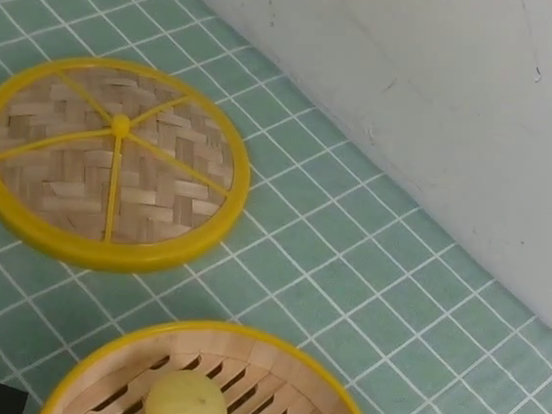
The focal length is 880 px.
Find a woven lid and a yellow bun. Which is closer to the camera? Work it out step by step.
Woven lid: at (107, 150), depth ≈ 71.9 cm
Yellow bun: at (185, 402), depth ≈ 57.2 cm
Comparison: 57.2 < 71.9
Answer: yellow bun
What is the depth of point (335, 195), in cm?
80.7
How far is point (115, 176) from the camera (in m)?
0.708
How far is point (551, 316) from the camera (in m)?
0.770
